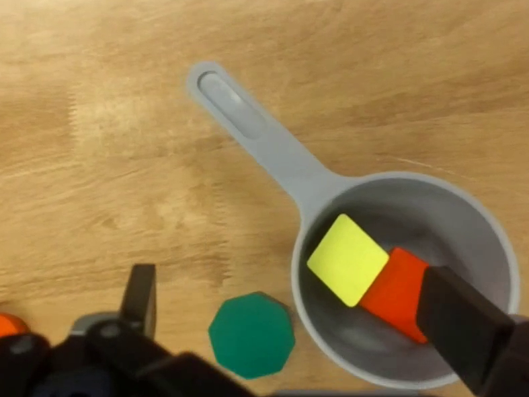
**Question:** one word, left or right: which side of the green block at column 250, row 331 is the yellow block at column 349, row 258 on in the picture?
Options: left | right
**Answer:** right

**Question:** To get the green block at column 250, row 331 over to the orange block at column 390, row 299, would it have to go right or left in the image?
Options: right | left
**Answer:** right

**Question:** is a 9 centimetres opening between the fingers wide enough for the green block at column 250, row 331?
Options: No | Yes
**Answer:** Yes

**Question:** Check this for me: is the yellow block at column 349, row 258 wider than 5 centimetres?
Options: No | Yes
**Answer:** No

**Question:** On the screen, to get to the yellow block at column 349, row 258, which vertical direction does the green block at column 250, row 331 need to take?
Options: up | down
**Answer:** up

